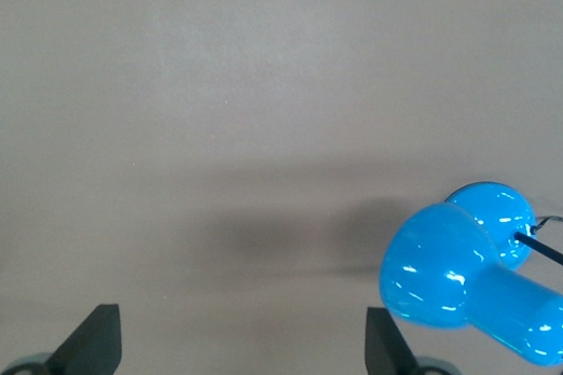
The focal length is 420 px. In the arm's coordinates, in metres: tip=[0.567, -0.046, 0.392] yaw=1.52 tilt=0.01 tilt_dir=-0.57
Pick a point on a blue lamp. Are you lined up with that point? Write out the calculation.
Blue lamp: at (478, 275)
Where the gripper would land: (266, 171)
Offset right in the image: about 0.169 m
Offset up in the image: about -0.048 m
Image right, in the arm's axes = (cos(yaw), sin(yaw)) = (cos(1.52), sin(1.52)) = (0.051, 0.999)
Image up, in the arm's axes = (-sin(yaw), cos(yaw)) = (-0.999, 0.051)
Move = offset right * image right + offset up * image up = 0.169 * (0.051, 0.999) + (-0.048) * (-0.999, 0.051) = (0.057, 0.166) m
New position = tip + move = (0.567, -0.046) + (0.057, 0.166) = (0.624, 0.120) m
Distance to move = sqrt(0.057^2 + 0.166^2) = 0.176 m
Lined up (within 0.02 m)? 0.176 >= 0.02, so no
